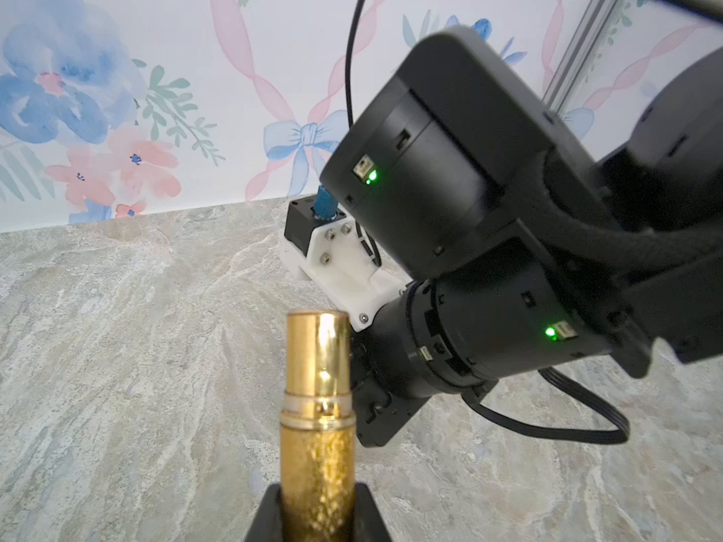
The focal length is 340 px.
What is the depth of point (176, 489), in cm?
24.0
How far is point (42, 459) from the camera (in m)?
0.242
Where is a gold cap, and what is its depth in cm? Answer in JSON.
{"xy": [316, 363], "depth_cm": 7.9}
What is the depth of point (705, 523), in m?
0.268
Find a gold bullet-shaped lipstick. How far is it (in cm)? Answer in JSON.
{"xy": [316, 409], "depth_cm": 7.9}
